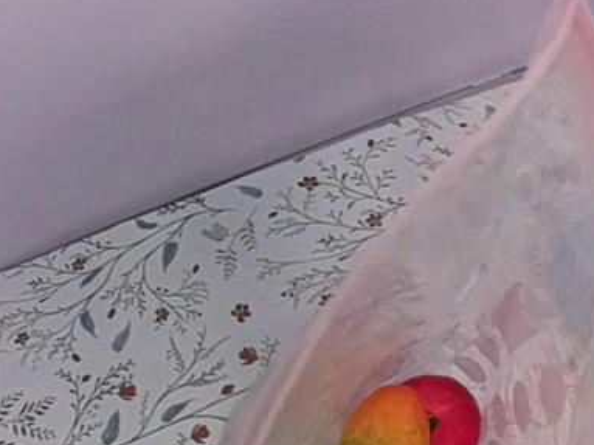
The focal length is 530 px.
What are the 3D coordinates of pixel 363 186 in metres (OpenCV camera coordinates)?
(0.064, -0.034, 0.503)

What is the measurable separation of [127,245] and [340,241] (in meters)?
0.202

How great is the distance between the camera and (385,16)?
0.467 m

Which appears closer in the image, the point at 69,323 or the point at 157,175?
the point at 69,323

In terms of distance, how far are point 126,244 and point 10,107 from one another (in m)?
0.177

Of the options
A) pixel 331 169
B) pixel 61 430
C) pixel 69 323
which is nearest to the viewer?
pixel 61 430

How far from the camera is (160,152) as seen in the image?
0.480 metres

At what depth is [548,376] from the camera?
1.275ft

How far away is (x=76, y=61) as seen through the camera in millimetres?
372

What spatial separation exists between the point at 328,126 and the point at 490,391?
30.5 cm

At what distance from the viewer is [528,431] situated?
364 mm

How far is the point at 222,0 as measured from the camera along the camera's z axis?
1.276 ft

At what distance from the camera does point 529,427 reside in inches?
14.39

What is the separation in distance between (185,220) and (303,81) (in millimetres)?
175

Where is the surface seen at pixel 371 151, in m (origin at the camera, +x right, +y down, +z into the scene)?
(0.075, -0.071, 0.527)

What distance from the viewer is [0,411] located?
40.2 centimetres

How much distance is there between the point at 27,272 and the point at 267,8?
1.134ft

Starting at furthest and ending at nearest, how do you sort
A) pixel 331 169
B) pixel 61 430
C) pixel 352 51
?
pixel 331 169 > pixel 352 51 > pixel 61 430

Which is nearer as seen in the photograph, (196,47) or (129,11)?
(129,11)

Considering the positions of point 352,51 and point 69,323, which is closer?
point 69,323

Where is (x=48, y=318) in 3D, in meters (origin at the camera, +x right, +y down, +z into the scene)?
(-0.232, 0.090, 0.452)

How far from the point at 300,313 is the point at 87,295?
0.200m

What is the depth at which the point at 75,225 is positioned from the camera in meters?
0.498
